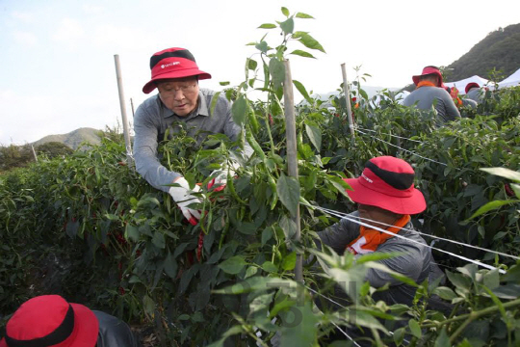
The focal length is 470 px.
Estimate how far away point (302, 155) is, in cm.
154.3
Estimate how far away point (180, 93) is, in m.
2.384
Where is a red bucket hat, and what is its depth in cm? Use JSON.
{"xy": [387, 186], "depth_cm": 204.9}
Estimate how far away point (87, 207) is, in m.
2.976
